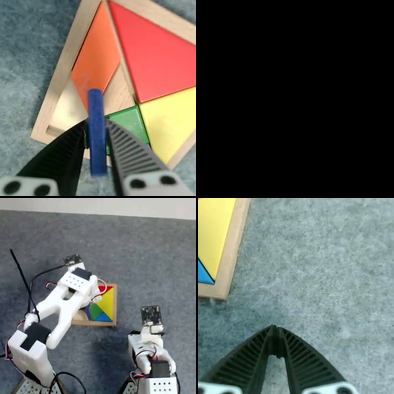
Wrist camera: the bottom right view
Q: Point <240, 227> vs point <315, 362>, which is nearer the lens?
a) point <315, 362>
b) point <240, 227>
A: a
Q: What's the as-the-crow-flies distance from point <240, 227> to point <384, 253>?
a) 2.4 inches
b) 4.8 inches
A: b
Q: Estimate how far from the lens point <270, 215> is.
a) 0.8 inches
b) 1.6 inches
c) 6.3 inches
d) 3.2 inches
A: c
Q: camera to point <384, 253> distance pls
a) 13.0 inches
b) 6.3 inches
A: b
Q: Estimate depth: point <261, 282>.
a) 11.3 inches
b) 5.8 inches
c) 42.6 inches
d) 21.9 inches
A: b
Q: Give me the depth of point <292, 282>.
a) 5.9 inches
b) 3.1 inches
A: a
